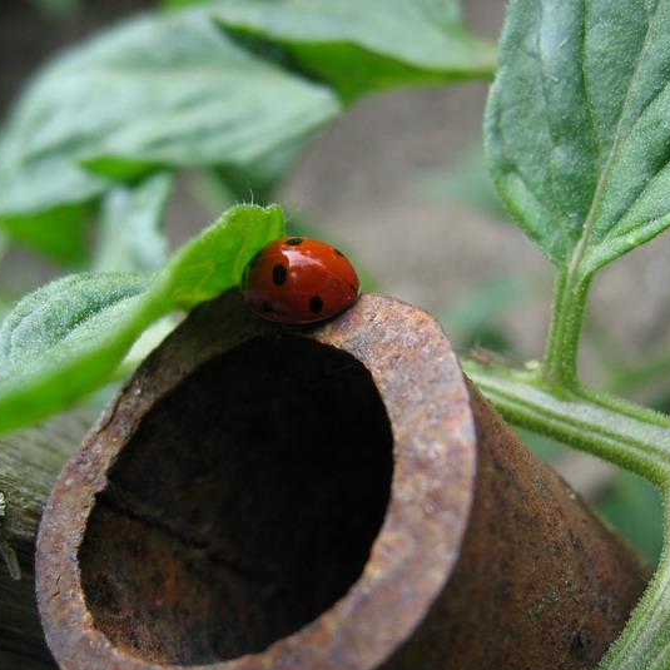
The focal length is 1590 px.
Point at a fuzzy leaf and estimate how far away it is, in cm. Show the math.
Location: (143, 118)
Edge pixels: (3, 173), (321, 85)
Size in the image = √((321 - 3)² + (173 - 85)²) = 330 px
Actual size ≈ 3.0 cm
Distance from the camera = focal length · actual size / size in the image = 1590 · 3.0 / 330 = 14.5 cm
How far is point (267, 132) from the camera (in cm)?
13.9
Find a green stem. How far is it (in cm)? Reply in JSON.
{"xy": [595, 422], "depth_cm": 10.6}
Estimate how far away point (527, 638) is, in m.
0.093
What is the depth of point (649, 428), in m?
0.104
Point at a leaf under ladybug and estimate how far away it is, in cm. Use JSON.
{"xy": [108, 321], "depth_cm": 9.4}
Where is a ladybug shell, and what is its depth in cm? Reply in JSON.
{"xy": [299, 281], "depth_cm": 9.6}
